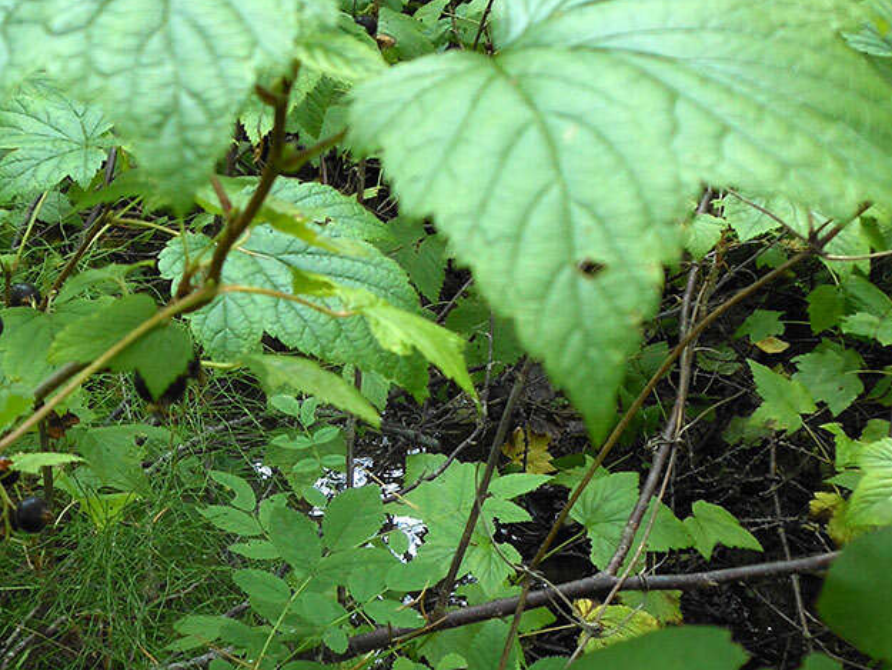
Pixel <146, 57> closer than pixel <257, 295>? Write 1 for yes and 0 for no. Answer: 1
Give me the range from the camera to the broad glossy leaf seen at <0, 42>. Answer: About 7.2 inches.
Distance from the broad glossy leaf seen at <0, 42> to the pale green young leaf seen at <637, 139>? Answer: About 3.6 inches.
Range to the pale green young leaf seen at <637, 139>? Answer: About 6.7 inches.
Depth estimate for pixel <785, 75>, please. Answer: About 6.9 inches.
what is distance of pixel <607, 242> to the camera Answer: About 6.4 inches.
